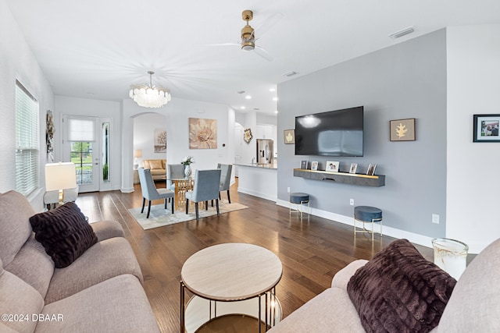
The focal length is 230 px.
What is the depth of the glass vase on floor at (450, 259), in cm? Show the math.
Edge pixels: (456, 239), (456, 280)
Actual size ≈ 22.3 cm
Size in pixels = 280 - 239 = 41 px
Distance = focal length × actual size / size in pixels = 230 × 22.3 / 41 = 125.1 cm
